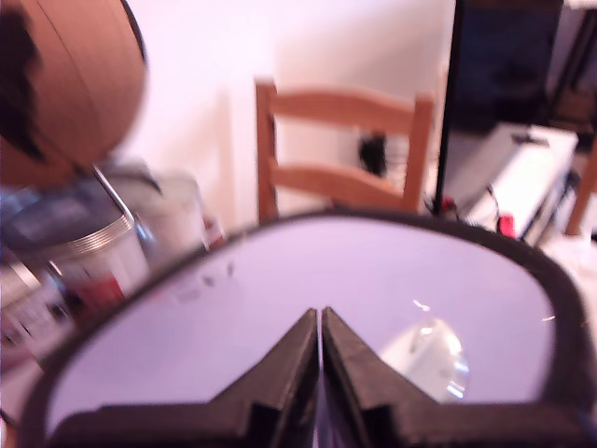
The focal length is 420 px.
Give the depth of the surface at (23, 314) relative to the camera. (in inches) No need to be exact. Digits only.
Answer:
15
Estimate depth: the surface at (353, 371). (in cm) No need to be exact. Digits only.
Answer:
9
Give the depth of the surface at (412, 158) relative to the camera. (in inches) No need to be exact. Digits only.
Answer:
21
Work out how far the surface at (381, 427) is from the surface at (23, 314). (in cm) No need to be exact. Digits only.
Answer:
42
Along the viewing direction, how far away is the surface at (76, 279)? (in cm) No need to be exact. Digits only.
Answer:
41
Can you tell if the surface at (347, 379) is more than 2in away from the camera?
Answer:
Yes.
